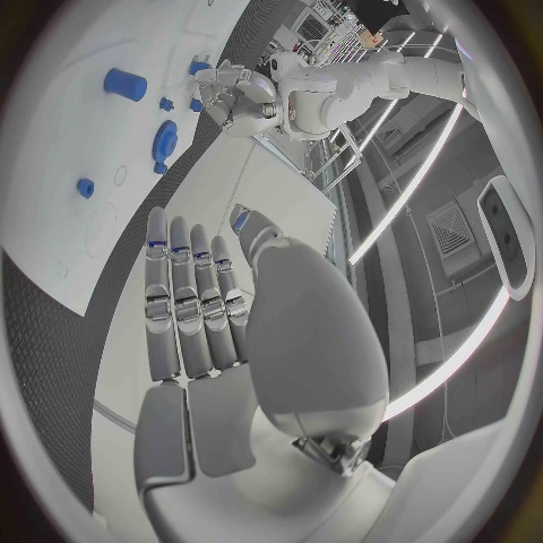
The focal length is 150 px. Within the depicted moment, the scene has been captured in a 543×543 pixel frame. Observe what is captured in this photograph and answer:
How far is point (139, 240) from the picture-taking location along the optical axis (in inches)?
11.46

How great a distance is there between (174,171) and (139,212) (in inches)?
5.92

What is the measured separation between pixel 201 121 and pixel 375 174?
9.948ft

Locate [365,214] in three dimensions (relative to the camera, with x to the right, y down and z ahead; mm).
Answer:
(1670, -770, 2152)

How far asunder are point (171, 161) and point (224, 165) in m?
1.021

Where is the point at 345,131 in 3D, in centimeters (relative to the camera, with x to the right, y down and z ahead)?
(67.2, -94.4, 97.0)

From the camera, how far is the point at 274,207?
3.954ft

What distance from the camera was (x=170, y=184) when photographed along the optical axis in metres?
0.346

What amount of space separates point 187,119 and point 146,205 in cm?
17.2

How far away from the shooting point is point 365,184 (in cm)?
217.4

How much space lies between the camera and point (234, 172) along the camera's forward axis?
1.204 metres

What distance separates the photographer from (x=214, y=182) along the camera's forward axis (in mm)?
1153

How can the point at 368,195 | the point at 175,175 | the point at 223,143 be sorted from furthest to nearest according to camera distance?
the point at 368,195 → the point at 223,143 → the point at 175,175

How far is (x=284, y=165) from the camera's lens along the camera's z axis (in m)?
1.132

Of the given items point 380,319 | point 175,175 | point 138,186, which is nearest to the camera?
point 138,186

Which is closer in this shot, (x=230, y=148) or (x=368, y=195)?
(x=230, y=148)

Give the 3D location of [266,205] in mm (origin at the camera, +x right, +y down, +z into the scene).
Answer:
(8, -440, 1211)

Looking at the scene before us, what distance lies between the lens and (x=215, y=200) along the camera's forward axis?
120.1 centimetres

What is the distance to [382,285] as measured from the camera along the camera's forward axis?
1.769 metres

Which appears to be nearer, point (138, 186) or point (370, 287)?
point (138, 186)

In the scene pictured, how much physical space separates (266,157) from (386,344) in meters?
2.275

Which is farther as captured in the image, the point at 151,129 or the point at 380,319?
the point at 380,319

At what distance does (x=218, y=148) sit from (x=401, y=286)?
2436 millimetres
